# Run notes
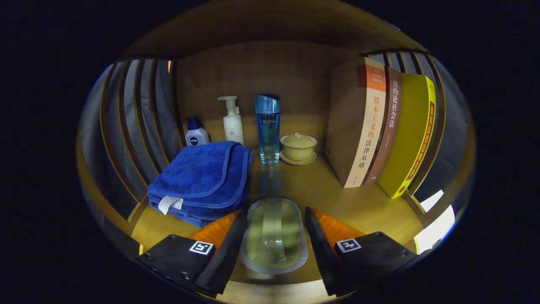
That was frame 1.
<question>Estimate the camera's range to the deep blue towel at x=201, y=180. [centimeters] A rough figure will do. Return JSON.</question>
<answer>{"result_cm": 18}</answer>
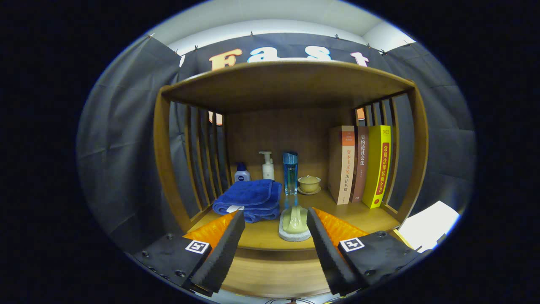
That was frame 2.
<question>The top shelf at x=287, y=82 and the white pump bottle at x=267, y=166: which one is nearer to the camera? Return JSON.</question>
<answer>{"result": "top shelf"}</answer>
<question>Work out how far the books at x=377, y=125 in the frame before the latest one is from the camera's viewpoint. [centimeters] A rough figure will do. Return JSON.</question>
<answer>{"result_cm": 18}</answer>
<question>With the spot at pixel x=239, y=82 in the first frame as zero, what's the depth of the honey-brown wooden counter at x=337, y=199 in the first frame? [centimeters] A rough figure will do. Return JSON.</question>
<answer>{"result_cm": -7}</answer>
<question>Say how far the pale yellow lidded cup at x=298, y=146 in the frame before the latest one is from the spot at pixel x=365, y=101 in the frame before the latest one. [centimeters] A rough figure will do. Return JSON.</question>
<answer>{"result_cm": 18}</answer>
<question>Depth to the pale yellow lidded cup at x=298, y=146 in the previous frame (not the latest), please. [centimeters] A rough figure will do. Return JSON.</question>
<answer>{"result_cm": 30}</answer>
